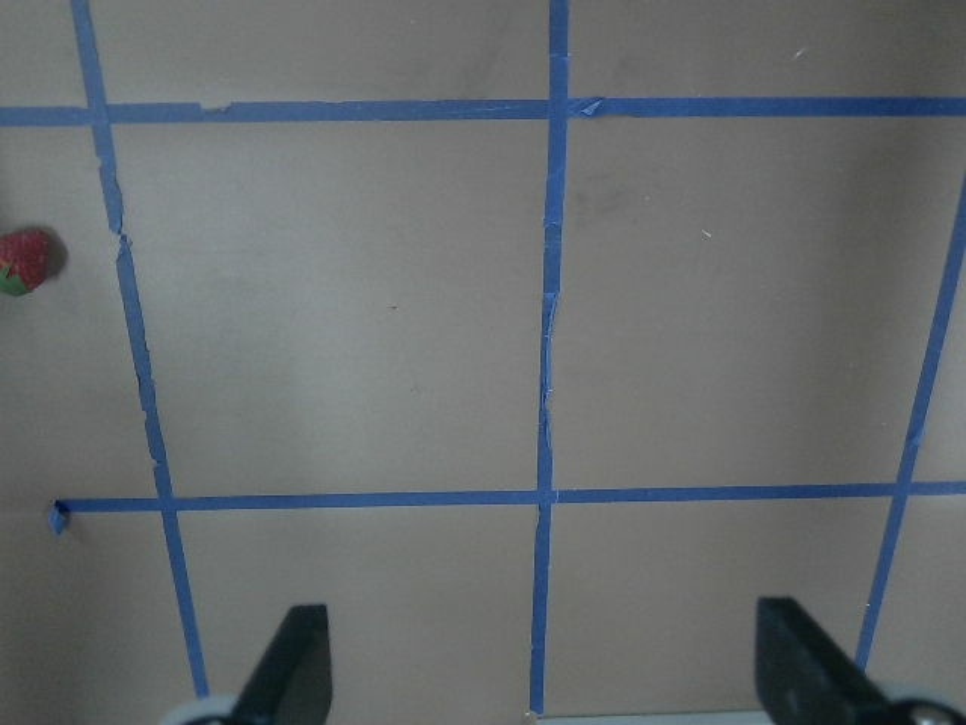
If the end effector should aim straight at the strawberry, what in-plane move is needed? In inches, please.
left: 10.3 inches / up: 3.8 inches

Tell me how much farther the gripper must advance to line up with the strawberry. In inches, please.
8.7 inches

